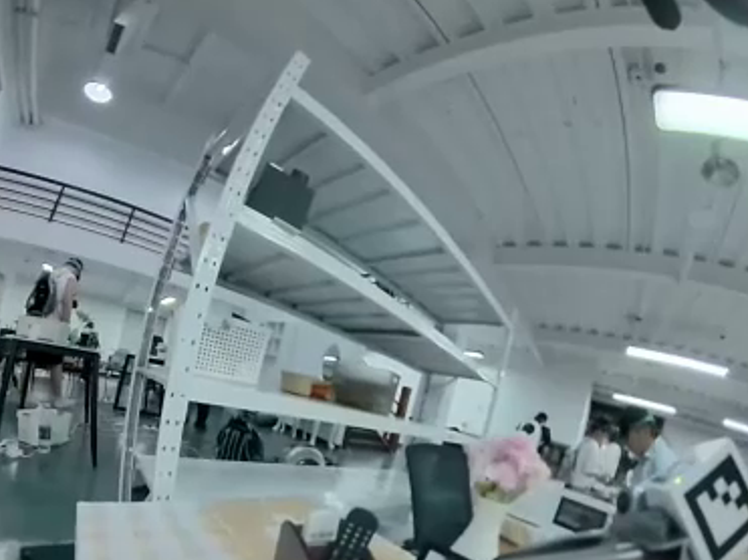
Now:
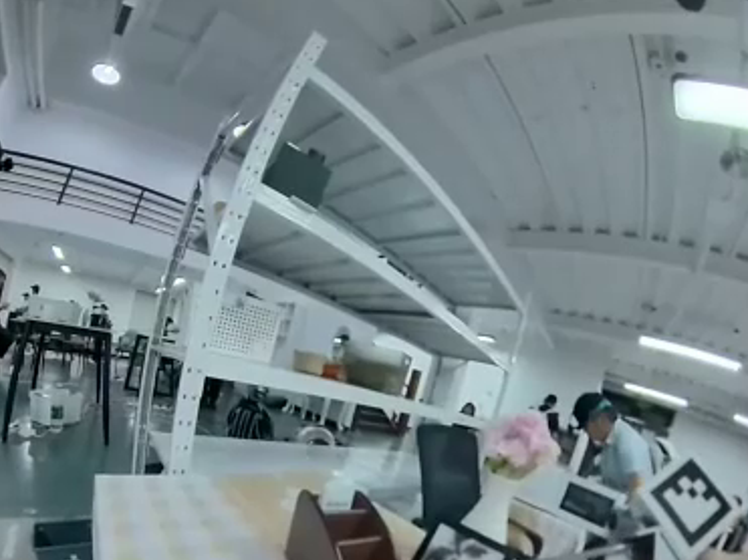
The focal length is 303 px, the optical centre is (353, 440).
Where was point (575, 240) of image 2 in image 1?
[560, 254]
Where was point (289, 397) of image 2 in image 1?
[278, 418]
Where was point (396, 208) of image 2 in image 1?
[381, 227]
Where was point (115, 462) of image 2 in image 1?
[103, 484]
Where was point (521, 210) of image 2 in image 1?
[505, 226]
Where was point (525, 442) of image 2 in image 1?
[513, 465]
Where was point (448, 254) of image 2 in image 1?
[434, 272]
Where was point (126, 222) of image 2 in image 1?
[115, 241]
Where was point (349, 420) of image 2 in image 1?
[340, 438]
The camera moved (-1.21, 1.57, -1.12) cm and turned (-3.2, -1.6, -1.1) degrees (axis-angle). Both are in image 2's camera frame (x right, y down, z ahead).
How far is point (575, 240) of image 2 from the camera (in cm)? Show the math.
Match in image 1: (560, 254)
Lens distortion: too large to triangulate
Estimated depth ≈ 199.2 cm
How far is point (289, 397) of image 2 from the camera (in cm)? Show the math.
Match in image 1: (278, 418)
Lens distortion: small
Corrected for the turn = (278, 418) rotated by (3.2, 1.6, 1.1) degrees = (287, 400)
Parallax in y = 400 − 397 = 3 px, too small to triangulate
Estimated depth ≈ 433.1 cm
